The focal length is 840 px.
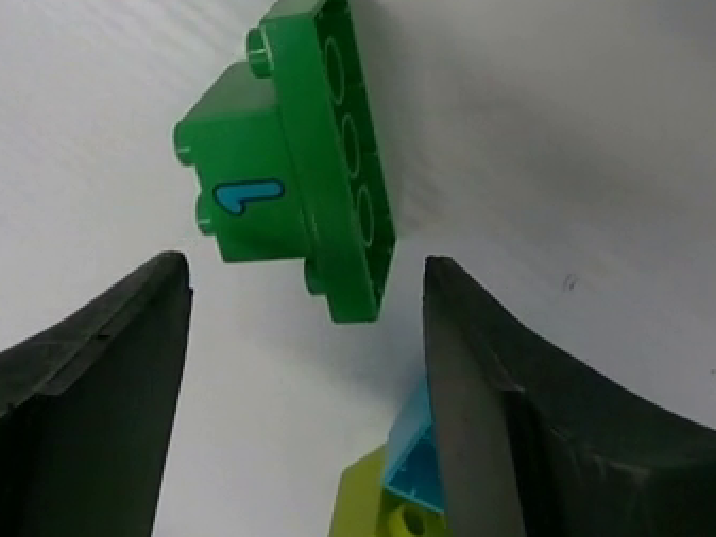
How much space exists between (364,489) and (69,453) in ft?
0.462

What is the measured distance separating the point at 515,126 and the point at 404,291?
0.049 metres

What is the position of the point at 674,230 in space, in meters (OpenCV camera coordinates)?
(0.068, -0.008, 0.181)

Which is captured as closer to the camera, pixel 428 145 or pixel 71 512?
pixel 71 512

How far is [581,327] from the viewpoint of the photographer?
7.79 inches

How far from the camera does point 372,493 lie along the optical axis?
0.214 meters

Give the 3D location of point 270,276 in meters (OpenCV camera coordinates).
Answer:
(-0.021, 0.002, 0.204)

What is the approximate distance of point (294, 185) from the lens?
0.492ft

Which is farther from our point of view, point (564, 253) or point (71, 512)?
point (564, 253)

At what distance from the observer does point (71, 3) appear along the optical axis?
0.172 m

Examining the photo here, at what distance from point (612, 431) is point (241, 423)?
0.169 m

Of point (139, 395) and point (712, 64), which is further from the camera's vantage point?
point (712, 64)

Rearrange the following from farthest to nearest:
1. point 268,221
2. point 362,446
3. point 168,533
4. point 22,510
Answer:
point 168,533
point 362,446
point 268,221
point 22,510

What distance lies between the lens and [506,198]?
0.598 feet

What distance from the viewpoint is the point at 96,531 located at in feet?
0.320

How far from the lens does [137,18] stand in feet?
0.564

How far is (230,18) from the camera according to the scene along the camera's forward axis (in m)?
0.169

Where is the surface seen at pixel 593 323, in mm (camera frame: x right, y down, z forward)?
(54, 12, 197)

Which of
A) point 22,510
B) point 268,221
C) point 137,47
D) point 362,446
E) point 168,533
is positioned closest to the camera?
point 22,510

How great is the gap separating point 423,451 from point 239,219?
0.249ft

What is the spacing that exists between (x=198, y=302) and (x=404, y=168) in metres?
0.066

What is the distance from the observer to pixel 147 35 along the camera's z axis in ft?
0.570

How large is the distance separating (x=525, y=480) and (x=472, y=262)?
125 millimetres
